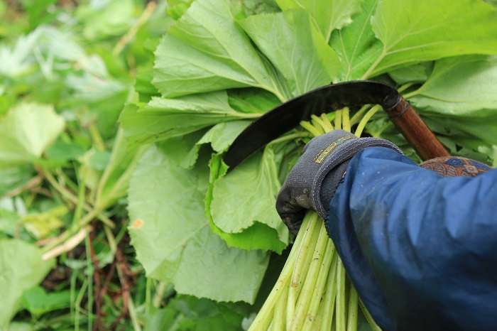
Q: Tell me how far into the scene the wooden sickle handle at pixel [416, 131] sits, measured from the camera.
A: 0.755 m
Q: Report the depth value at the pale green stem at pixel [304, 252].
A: 0.706 m
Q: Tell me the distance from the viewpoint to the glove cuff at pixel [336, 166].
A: 0.689 m
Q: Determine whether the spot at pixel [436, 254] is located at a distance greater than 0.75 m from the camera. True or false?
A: False
